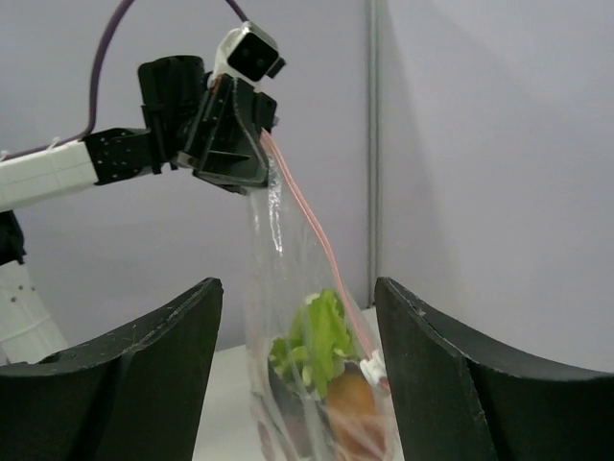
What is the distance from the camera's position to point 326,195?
3.321ft

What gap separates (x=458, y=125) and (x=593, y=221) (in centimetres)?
32.1

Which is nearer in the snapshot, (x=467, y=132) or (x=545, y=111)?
(x=545, y=111)

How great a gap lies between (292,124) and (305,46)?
18.5 cm

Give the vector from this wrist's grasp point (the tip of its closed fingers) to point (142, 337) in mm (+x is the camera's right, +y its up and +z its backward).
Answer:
(-34, -4, 64)

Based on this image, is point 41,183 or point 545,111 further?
point 545,111

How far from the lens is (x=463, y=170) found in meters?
0.795

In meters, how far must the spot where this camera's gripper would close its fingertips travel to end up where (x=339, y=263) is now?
0.935

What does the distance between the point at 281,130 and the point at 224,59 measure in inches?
22.24

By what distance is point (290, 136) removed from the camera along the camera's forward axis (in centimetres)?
93.1

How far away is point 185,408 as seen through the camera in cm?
10.4

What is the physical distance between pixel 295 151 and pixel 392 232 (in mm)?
349

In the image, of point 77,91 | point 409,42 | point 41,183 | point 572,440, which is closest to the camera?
point 572,440

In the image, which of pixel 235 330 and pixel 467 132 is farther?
pixel 235 330

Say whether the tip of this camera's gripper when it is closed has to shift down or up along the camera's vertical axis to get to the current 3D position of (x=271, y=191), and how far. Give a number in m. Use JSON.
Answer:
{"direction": "up", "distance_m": 0.053}

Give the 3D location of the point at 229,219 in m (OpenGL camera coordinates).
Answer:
(-0.186, 0.034, -0.907)

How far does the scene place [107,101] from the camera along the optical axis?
73.4 centimetres

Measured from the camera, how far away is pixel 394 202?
1011 mm

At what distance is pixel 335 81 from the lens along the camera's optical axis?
37.51 inches

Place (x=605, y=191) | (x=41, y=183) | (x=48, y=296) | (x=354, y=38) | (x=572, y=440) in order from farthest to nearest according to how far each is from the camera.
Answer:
(x=354, y=38) > (x=48, y=296) > (x=605, y=191) > (x=41, y=183) > (x=572, y=440)

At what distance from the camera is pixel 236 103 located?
0.340 metres

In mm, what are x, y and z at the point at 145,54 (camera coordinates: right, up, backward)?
(-324, 359, -746)

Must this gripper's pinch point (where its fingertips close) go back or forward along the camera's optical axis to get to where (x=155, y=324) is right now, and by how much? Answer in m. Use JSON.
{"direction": "back", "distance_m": 0.054}

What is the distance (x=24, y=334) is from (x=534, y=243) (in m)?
0.816

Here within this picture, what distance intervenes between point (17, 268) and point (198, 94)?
341 mm

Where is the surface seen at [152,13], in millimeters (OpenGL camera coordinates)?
(-307, 435, -736)

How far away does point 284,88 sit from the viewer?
89.9 cm
